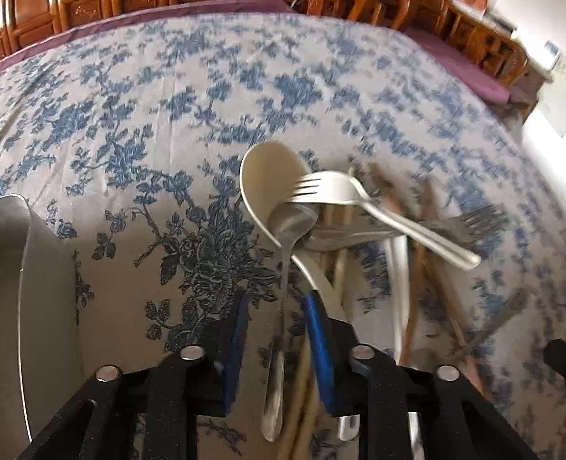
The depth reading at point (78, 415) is 0.045m.
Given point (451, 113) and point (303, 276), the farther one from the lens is point (451, 113).
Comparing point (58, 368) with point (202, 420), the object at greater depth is point (202, 420).
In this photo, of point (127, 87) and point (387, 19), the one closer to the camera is point (127, 87).
